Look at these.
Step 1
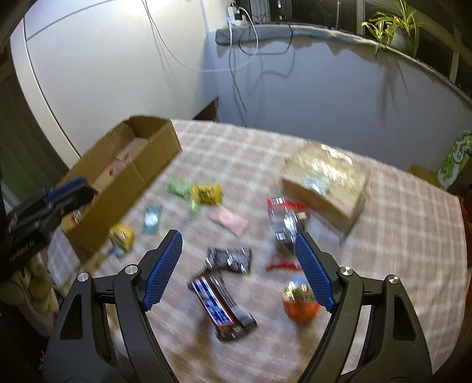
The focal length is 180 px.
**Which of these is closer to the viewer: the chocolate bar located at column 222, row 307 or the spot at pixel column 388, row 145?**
the chocolate bar located at column 222, row 307

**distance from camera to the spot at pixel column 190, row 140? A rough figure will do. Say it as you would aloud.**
thirty-four centimetres

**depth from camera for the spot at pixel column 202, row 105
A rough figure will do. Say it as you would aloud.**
sixty-nine centimetres

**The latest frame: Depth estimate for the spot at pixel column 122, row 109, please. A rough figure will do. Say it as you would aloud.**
thirty-eight centimetres

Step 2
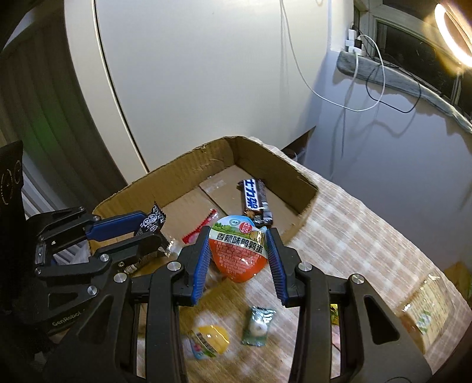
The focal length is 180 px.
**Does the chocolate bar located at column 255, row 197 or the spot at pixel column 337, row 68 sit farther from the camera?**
the spot at pixel column 337, row 68

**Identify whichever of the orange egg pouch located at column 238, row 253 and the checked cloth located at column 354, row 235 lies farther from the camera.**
the checked cloth

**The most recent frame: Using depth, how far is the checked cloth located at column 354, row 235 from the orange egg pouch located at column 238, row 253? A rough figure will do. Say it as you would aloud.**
twenty centimetres

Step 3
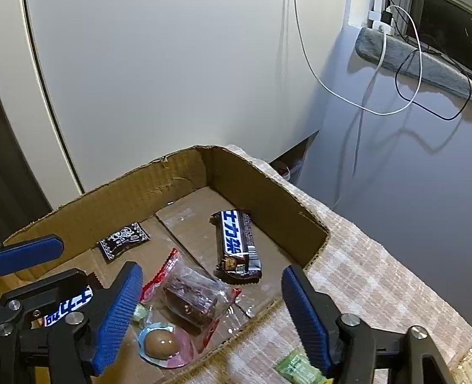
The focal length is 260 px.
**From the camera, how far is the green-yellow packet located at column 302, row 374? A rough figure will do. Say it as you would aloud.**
sixteen centimetres

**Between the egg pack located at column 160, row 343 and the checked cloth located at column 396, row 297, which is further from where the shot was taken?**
the checked cloth

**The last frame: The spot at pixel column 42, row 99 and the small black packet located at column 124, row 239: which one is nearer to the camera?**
the spot at pixel column 42, row 99

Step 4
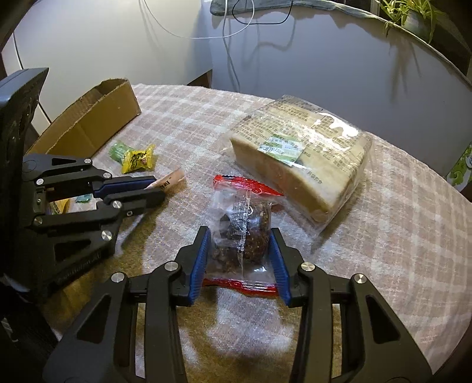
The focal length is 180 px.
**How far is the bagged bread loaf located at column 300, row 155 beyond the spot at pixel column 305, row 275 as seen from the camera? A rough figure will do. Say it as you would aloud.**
six centimetres

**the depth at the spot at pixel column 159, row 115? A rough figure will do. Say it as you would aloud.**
twenty-four centimetres

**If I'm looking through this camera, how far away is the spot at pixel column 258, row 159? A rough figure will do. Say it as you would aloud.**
fourteen centimetres

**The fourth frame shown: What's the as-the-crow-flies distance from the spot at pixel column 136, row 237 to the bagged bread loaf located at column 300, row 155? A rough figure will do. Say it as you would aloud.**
fifteen centimetres

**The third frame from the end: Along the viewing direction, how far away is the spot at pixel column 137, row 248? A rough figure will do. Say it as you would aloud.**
eleven centimetres

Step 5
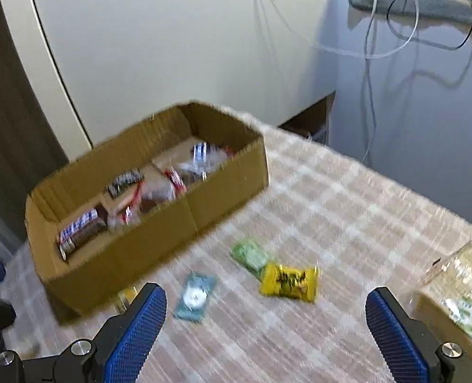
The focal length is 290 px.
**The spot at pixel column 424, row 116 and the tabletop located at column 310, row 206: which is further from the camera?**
the spot at pixel column 424, row 116

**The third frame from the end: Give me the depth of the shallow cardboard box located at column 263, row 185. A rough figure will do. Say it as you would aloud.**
twenty-five centimetres

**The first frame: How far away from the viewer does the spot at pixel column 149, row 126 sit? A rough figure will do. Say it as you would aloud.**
thirty-four centimetres

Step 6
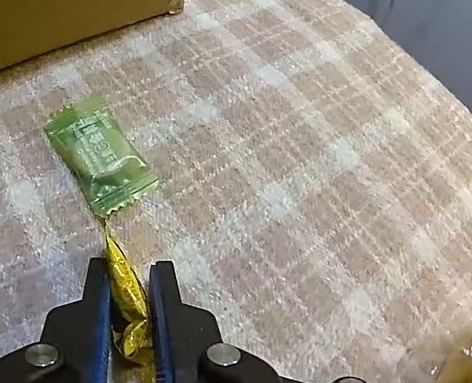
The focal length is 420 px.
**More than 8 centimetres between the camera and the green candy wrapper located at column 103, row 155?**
yes

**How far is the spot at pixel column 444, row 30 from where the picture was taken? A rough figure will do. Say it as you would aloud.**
fifty-six centimetres

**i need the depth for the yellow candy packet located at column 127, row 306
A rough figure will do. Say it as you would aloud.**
eleven centimetres

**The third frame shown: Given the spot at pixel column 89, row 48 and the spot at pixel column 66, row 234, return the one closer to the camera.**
the spot at pixel column 89, row 48

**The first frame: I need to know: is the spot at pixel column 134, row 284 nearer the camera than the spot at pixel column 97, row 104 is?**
yes

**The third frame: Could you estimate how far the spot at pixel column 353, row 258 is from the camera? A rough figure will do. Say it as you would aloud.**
twenty-five centimetres

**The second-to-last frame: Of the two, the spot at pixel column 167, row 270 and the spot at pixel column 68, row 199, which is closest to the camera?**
the spot at pixel column 167, row 270

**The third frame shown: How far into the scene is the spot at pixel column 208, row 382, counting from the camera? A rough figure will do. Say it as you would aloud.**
sixteen centimetres

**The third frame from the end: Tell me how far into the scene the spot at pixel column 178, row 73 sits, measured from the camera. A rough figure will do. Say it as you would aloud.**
fifty-three centimetres

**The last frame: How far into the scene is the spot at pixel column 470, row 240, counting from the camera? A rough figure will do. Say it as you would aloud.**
sixteen centimetres

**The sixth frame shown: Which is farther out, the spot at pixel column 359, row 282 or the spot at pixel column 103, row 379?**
the spot at pixel column 359, row 282

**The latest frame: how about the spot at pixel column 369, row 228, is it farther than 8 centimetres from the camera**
yes

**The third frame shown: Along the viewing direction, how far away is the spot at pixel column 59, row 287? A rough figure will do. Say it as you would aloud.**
eleven centimetres

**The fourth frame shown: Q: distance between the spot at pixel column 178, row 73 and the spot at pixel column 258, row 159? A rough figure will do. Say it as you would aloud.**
fifty-eight centimetres

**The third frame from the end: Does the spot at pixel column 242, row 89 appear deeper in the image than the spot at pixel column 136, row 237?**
yes

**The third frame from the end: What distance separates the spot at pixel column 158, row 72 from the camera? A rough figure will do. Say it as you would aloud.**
forty-five centimetres

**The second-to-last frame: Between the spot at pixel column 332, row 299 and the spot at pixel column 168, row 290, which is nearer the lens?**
the spot at pixel column 332, row 299

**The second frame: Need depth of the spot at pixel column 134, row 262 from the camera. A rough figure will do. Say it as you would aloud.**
eleven centimetres

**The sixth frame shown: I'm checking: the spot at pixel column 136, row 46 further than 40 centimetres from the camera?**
no

